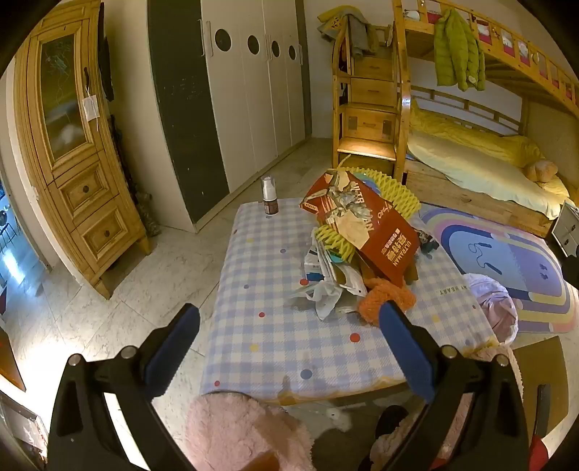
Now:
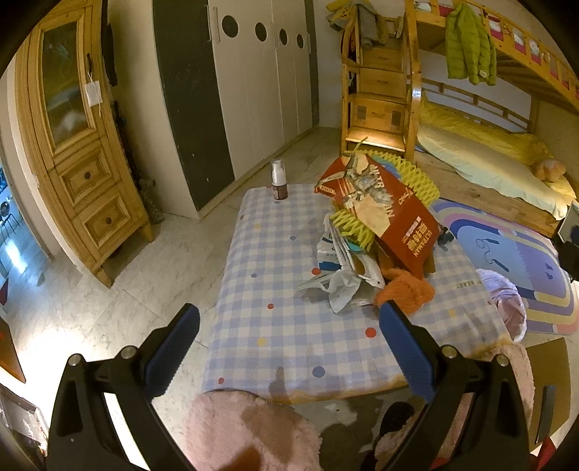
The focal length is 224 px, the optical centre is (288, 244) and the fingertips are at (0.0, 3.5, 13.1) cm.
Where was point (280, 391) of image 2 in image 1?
[271, 392]
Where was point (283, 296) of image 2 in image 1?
[274, 305]
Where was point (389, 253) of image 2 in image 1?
[370, 264]
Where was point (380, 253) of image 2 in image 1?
[362, 264]
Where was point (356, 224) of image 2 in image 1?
[337, 238]
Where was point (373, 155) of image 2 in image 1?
[355, 172]
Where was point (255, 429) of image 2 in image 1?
[247, 427]
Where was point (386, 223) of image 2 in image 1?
[365, 236]
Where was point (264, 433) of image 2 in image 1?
[256, 431]
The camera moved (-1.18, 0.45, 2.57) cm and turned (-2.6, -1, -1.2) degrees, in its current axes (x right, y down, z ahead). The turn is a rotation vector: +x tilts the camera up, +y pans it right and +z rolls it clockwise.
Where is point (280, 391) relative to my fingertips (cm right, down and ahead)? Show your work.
In image 1: (271, 392)
Lens distortion: too large to triangulate
Estimated depth ≈ 21.4 cm
Right of the camera ≈ -1.0 cm
Down from the camera ≈ 16.6 cm
Offset = (right, down, depth) - fingertips = (-1.0, 16.6, 21.4) - (0.0, 3.5, 13.1) = (-1.0, 13.1, 8.3) cm
Would the fingertips close on that exact spot? no
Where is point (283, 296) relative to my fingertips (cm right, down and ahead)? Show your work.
In image 1: (274, 305)
Lens distortion: small
Corrected for the turn = (274, 305) rotated by (2.6, 1, 1.2) degrees = (277, 294)
Disparity in x = 277 - 283 = -6 px, too small to triangulate
Estimated depth ≈ 31.5 cm
Right of the camera = (x - centre x) * depth / focal length = (283 - 288) * 31.5 / 224 = -0.7 cm
Down from the camera = (y - centre y) * depth / focal length = (296 - 244) * 31.5 / 224 = 7.3 cm
Offset = (right, down, depth) - fingertips = (-0.7, 7.3, 31.5) - (0.0, 3.5, 13.1) = (-0.7, 3.8, 18.4) cm
Would the fingertips close on that exact spot? no
